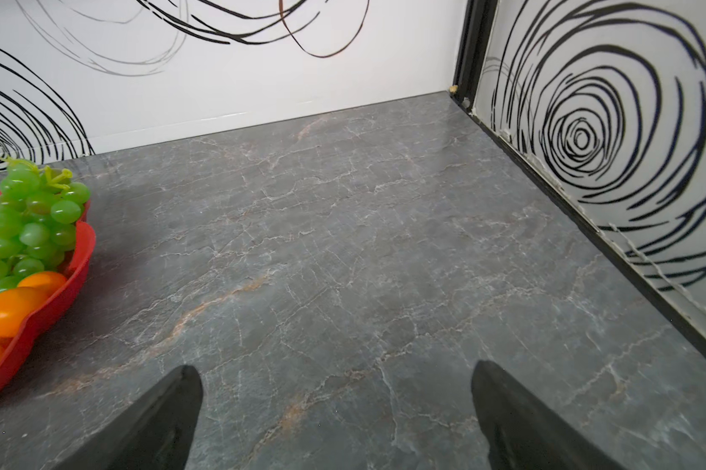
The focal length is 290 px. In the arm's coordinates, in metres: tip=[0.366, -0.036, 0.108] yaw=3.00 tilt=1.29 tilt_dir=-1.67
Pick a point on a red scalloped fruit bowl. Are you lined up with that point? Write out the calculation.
Red scalloped fruit bowl: at (46, 315)
Spot straight below the gripper: (357, 447)
Gap right in the picture ≈ -0.212 m
Gap up in the picture ≈ 0.064 m
Picture right, in the arm's axes = (cos(yaw), sin(yaw)) = (cos(3.00), sin(3.00)) = (-0.990, 0.141)
Picture up, in the arm's axes = (-sin(yaw), cos(yaw)) = (-0.141, -0.990)
Move = gap right × picture right + gap up × picture up = -0.212 × (-0.990, 0.141) + 0.064 × (-0.141, -0.990) = (0.201, -0.093) m
New position = tip + move = (0.366, -0.036) + (0.201, -0.093) = (0.567, -0.129) m
Distance to move = √(0.201² + (-0.093)²) = 0.221 m
Lined up (within 0.02 m)? 0.221 ≥ 0.02, so no
